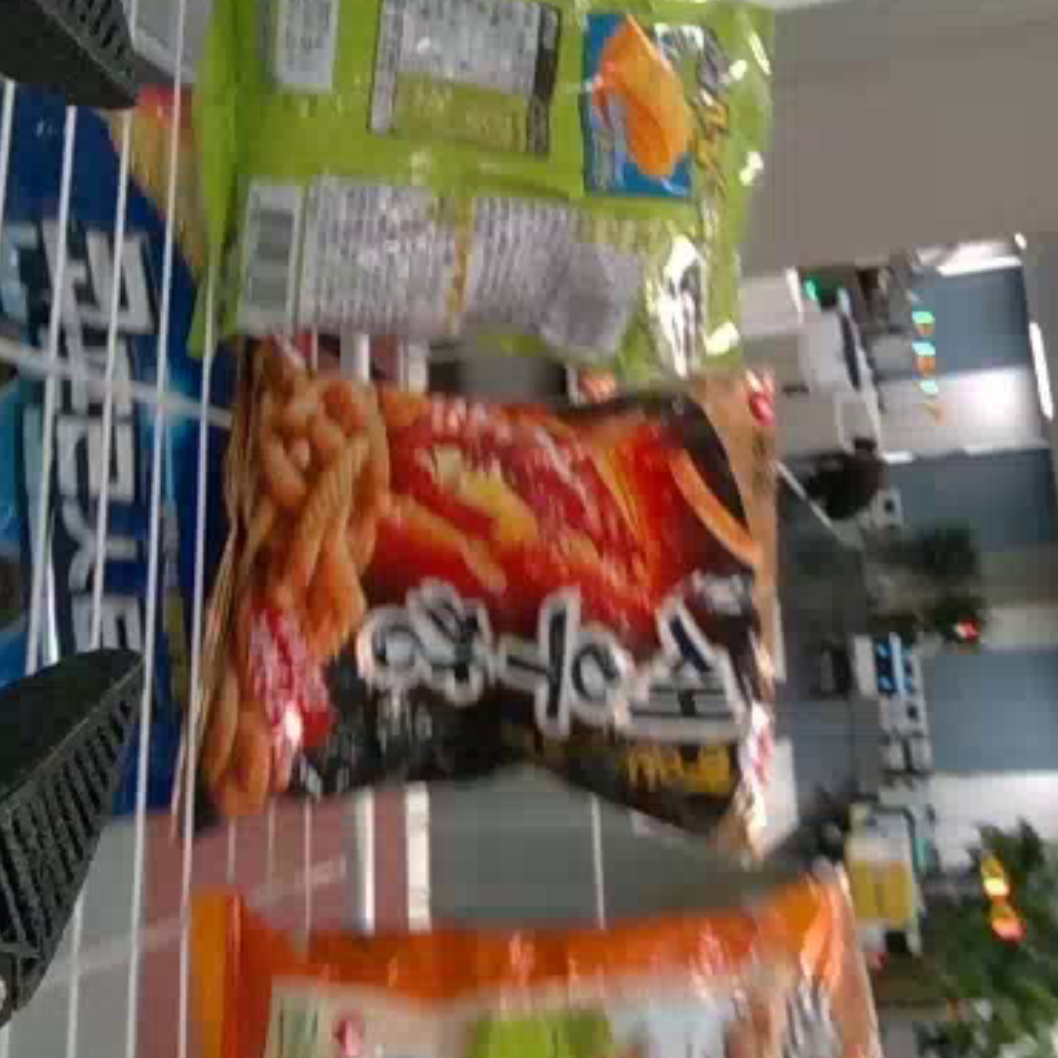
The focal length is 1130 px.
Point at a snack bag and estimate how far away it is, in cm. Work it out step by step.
Location: (450, 150)
Edge pixels: (199, 102), (750, 186)
Apparent size = √((750 - 199)² + (186 - 102)²) = 557 px
True size ≈ 20.6 cm
Distance from the camera = focal length × true size / apparent size = 1130 × 20.6 / 557 = 41.8 cm
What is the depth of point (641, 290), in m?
0.42
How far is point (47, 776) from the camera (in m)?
0.13
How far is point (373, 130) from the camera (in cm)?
38.7
